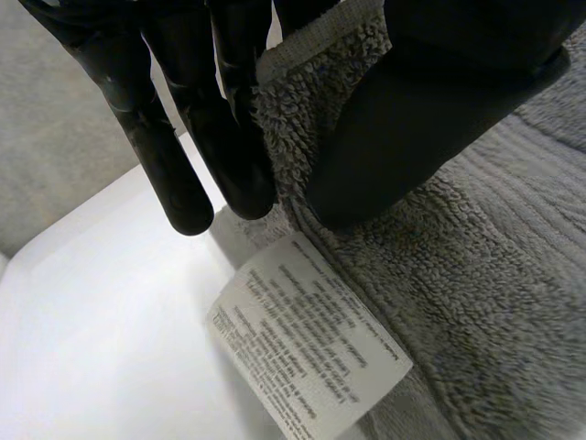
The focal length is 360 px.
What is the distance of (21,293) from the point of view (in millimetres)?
441

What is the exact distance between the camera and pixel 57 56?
1.723 feet

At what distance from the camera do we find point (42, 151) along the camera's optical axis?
558mm

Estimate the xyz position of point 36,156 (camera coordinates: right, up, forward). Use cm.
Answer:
(-40.3, 10.4, 55.7)

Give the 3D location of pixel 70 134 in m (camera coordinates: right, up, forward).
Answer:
(-0.356, 0.141, 0.566)

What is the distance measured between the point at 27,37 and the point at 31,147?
0.509 ft

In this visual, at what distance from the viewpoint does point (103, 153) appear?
59.7 cm

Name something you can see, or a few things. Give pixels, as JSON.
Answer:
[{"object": "white printed care label", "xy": [307, 335]}]

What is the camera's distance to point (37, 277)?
0.46 meters

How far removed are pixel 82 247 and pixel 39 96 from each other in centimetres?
25.5

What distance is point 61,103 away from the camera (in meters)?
0.55

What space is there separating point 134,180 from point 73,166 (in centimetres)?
11.0

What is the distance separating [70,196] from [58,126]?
4.48 inches

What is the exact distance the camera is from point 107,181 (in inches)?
24.13

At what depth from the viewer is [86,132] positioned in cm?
57.5
